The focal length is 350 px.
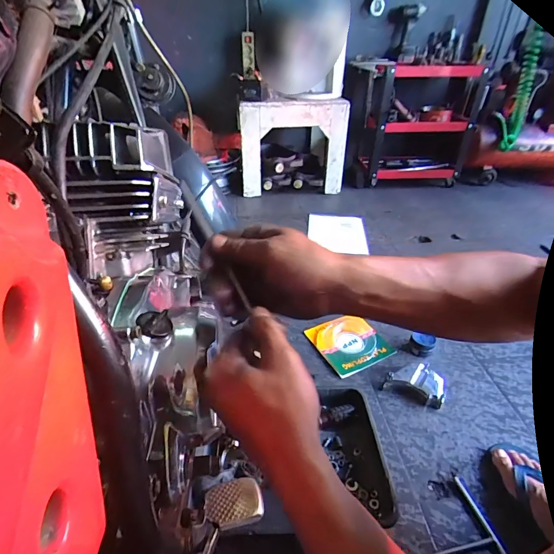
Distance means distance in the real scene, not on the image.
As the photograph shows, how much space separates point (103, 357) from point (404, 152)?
5.789 ft

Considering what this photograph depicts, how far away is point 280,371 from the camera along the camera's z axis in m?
0.253

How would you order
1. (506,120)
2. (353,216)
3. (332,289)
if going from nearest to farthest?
1. (332,289)
2. (353,216)
3. (506,120)

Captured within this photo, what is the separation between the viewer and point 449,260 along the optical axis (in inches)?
13.92

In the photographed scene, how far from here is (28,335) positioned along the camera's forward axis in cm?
12.7

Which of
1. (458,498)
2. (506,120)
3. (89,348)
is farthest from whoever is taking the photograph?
(506,120)

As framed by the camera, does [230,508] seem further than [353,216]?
No

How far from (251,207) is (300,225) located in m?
0.244

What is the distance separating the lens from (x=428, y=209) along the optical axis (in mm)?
1562

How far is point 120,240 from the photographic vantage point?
37.8cm

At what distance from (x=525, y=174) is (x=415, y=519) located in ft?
6.098

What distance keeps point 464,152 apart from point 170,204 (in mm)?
1716

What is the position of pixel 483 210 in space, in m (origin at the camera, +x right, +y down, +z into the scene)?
(0.929, -0.300, 1.569)

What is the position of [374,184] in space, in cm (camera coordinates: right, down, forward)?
(47.5, -45.3, 170.5)

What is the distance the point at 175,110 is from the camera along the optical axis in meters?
1.474

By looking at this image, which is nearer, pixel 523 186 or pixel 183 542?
pixel 183 542

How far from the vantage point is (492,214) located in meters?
1.547

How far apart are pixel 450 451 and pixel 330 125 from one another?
1289mm

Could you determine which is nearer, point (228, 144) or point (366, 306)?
point (366, 306)

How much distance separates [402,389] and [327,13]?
5.937 ft

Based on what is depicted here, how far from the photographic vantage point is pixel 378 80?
1.515m

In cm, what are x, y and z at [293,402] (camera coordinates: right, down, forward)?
(1.1, 8.7, 24.1)

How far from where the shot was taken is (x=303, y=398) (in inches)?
9.63
